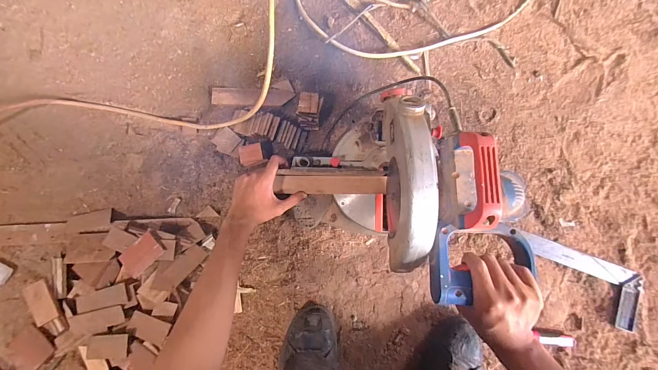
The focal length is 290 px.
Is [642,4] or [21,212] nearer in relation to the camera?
[21,212]

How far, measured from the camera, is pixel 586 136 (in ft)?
2.14

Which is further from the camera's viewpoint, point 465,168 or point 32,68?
point 32,68

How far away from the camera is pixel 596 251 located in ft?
2.03

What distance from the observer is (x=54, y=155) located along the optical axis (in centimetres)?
57.0

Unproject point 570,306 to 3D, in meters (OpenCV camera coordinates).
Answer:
(0.504, 0.252, 0.605)

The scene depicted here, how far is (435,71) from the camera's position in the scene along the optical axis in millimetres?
651

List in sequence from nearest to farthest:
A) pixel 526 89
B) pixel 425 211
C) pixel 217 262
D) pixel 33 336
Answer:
pixel 425 211 → pixel 217 262 → pixel 33 336 → pixel 526 89

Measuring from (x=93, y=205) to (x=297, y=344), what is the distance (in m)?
0.48

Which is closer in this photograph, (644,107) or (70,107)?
(70,107)

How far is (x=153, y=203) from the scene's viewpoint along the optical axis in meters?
0.59

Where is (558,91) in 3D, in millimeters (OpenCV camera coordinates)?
(524, -212, 662)

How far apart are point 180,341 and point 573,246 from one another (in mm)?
754

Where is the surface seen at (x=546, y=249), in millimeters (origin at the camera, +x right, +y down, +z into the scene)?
(455, 136, 609)

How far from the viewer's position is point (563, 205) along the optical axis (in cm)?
62.9

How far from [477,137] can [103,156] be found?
2.196 ft

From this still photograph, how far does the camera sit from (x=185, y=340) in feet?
1.12

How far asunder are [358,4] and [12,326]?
3.097ft

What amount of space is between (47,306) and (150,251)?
0.19 meters

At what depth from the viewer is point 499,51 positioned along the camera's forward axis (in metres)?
0.66

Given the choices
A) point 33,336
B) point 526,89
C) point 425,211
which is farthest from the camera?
point 526,89

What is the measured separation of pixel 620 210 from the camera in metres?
0.63

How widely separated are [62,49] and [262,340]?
0.71m
